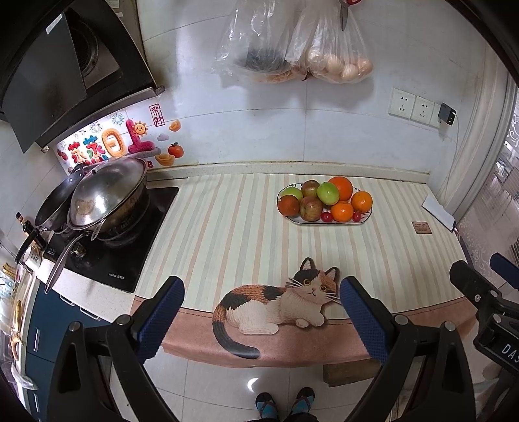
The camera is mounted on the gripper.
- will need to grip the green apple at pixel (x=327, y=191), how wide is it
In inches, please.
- Approximately 2.4 in.
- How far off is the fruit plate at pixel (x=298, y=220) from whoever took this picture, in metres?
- Approximately 0.514 m.
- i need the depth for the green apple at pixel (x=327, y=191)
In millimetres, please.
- Approximately 473 mm.
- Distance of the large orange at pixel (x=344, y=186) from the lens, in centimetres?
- Approximately 50.3 cm.
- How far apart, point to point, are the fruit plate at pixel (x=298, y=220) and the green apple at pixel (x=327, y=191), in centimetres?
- Approximately 10.7 cm.
